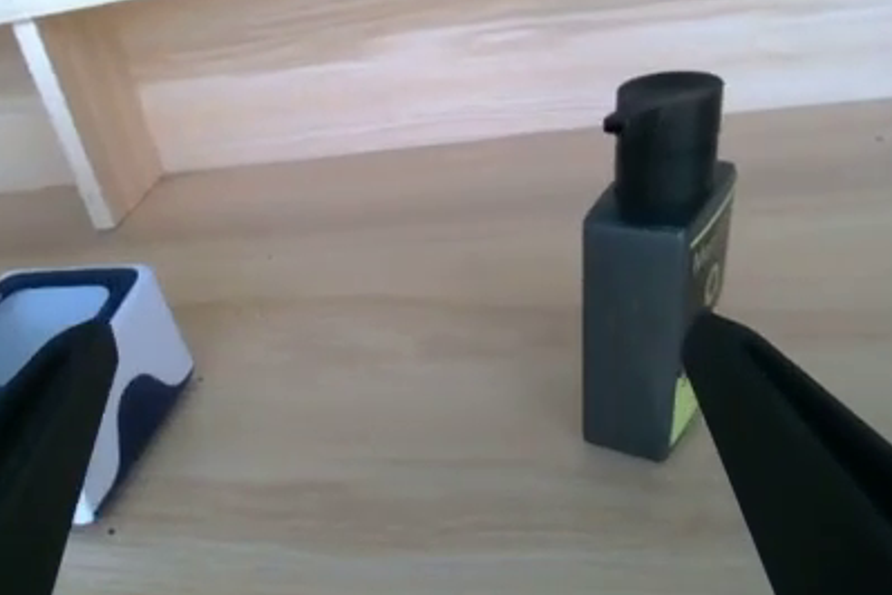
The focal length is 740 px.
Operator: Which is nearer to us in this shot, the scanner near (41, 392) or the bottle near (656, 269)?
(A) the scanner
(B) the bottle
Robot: A
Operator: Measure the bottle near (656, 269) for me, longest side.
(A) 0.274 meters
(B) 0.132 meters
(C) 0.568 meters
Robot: B
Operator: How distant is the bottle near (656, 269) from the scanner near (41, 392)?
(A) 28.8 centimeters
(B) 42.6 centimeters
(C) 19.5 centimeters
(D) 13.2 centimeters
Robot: C
